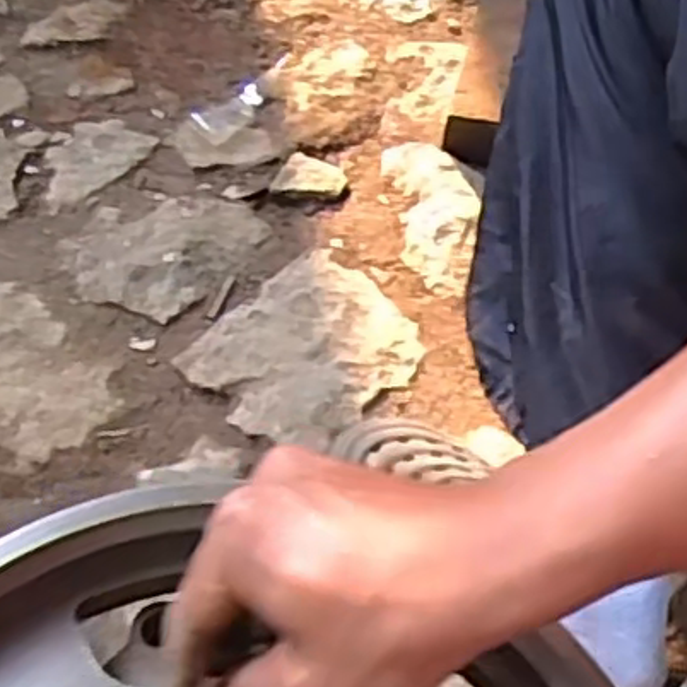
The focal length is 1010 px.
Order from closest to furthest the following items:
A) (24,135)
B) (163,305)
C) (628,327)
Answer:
(628,327) → (163,305) → (24,135)

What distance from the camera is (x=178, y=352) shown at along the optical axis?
0.842 metres

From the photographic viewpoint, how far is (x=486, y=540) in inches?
12.55

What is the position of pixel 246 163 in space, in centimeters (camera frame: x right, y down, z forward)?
(-9.7, -18.1, 100.7)

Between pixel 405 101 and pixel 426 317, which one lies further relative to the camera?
pixel 405 101

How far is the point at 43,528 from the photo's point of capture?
1.306 feet

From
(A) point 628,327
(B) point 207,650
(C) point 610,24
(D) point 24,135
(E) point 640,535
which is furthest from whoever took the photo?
(D) point 24,135

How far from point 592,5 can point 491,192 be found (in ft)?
0.435

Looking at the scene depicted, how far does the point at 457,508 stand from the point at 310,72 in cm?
83.9

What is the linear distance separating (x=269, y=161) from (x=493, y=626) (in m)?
0.760

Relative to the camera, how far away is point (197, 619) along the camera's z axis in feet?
1.162

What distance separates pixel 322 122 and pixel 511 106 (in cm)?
51.2

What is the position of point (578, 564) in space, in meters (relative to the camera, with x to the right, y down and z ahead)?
(0.070, 0.065, 0.306)

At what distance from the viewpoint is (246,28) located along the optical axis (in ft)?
3.765

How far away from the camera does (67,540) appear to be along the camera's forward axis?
398mm

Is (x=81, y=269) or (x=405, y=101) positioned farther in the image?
(x=405, y=101)

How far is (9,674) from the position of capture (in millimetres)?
389

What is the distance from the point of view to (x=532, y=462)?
1.099ft

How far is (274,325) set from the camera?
0.849 meters

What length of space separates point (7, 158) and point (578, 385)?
65.9cm

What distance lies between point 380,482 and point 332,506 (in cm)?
2.0

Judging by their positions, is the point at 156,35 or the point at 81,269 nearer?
the point at 81,269

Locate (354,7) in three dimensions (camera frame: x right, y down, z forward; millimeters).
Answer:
(13, -401, 1180)
